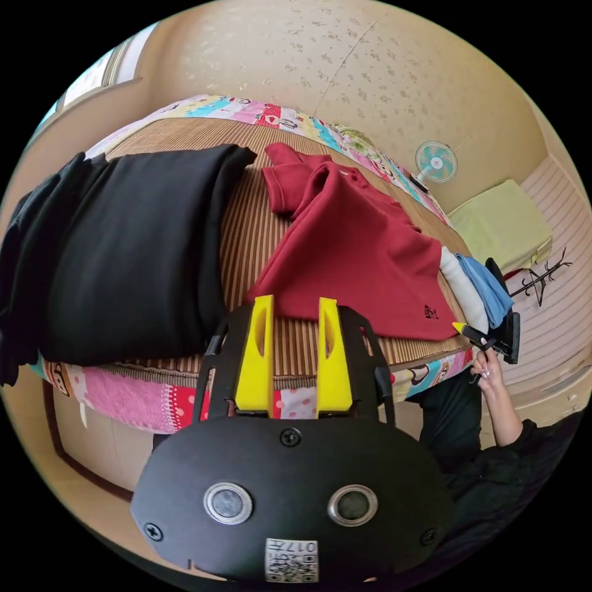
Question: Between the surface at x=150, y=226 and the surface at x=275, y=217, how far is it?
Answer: about 8.3in

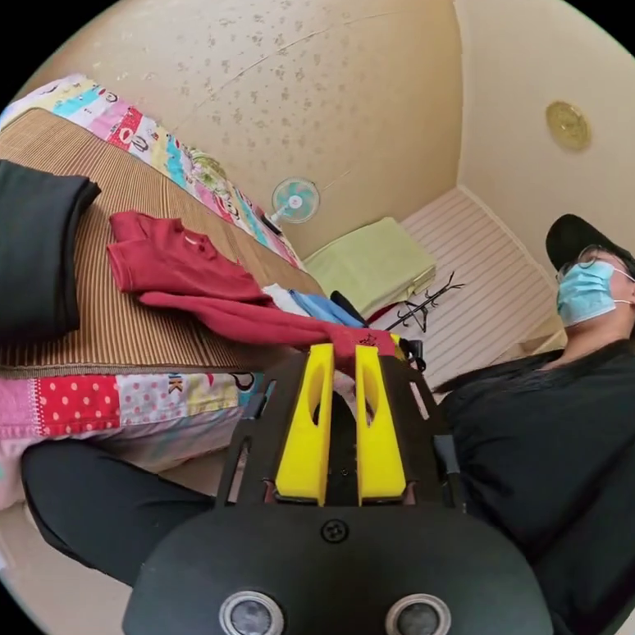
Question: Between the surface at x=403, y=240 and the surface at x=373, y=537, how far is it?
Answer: about 121.3in

